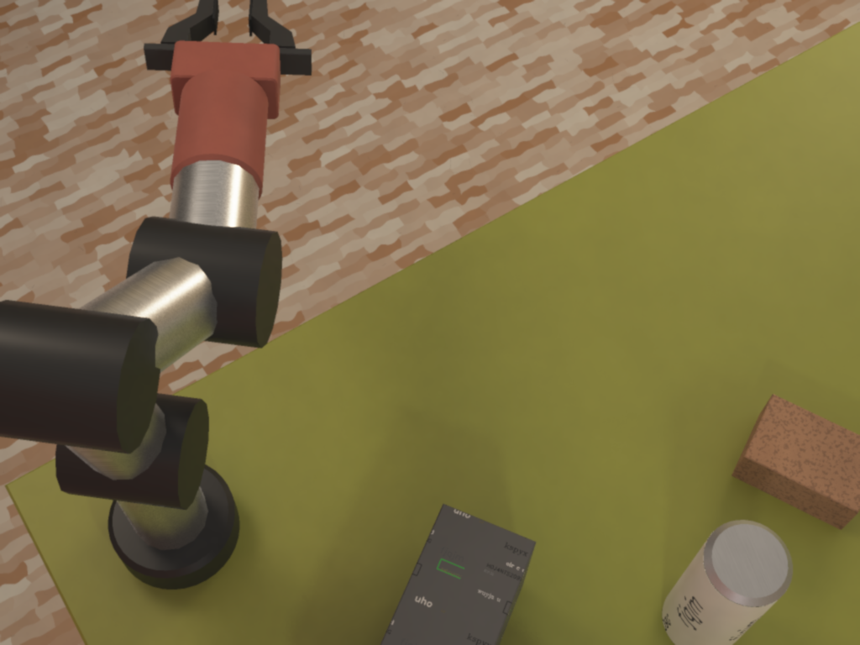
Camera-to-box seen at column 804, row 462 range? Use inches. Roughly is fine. 32 inches.
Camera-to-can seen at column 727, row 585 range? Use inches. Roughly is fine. 26 inches.
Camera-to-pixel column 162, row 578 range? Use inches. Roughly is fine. 30 inches.
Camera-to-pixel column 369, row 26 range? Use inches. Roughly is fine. 79 inches.
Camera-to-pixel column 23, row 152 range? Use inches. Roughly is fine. 73 inches.
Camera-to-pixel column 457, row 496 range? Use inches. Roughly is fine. 33 inches.
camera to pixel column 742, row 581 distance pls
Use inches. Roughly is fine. 26 inches.
